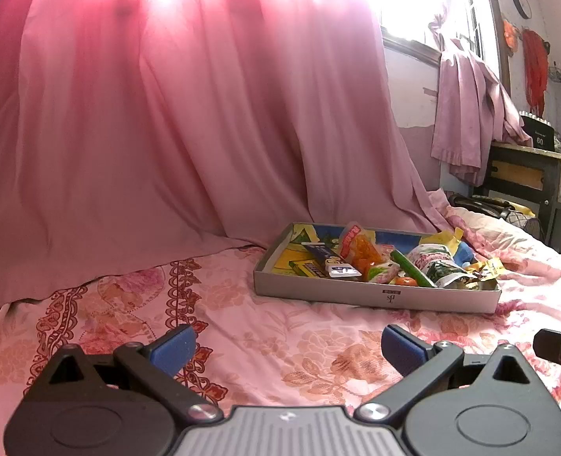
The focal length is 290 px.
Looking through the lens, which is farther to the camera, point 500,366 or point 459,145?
point 459,145

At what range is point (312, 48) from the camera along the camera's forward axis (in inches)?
22.56

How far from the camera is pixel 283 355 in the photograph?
10.87 inches

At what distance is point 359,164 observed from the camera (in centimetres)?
68.7

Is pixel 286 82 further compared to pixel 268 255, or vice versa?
pixel 286 82

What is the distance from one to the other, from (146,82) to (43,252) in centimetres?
35.2

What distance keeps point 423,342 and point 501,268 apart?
0.494m

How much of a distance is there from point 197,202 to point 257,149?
164 mm

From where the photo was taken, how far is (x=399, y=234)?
0.566 metres

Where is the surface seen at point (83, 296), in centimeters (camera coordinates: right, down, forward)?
(-27.0, 8.6, 32.6)

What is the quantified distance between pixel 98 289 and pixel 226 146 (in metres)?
0.347

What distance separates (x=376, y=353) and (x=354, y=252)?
0.615ft

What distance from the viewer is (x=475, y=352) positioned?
26.7 centimetres

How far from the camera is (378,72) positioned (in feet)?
1.848

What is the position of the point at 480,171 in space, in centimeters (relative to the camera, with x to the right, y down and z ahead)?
(70.7, -21.9, 85.2)

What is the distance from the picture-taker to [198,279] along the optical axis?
40.7 centimetres

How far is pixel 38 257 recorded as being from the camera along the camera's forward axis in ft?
1.240

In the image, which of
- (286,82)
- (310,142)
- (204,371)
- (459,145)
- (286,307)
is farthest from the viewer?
(459,145)

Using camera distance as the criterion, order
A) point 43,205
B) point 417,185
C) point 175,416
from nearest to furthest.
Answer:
point 175,416
point 43,205
point 417,185

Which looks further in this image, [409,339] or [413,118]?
[413,118]

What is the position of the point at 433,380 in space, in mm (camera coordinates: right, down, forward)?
(42, 41, 64)

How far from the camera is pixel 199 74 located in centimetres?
47.1

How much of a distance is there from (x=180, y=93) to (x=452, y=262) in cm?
53.2
